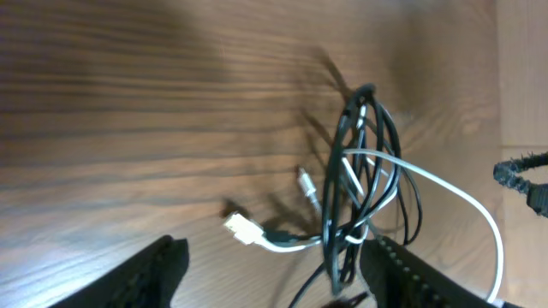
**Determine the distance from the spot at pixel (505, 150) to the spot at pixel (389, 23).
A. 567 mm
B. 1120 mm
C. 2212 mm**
A.

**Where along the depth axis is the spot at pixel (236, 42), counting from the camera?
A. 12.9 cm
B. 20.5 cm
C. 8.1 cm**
B.

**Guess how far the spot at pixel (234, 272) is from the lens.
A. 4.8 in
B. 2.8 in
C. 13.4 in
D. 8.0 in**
D.

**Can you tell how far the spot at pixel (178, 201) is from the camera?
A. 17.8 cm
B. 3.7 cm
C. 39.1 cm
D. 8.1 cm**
A.

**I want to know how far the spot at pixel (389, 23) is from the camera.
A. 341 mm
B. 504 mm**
A.

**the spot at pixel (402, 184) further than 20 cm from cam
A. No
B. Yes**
B.

